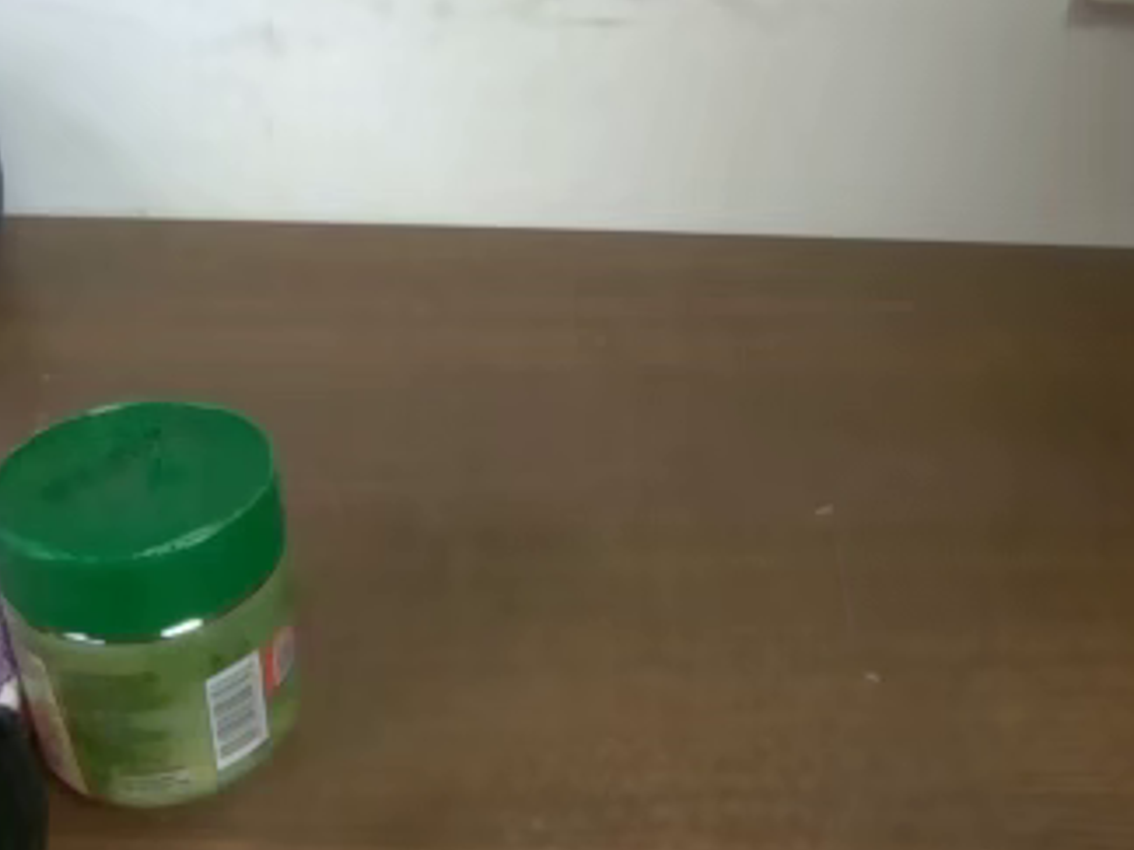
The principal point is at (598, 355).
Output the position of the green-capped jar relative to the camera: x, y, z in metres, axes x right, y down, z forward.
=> (-0.108, 0.033, 0.265)
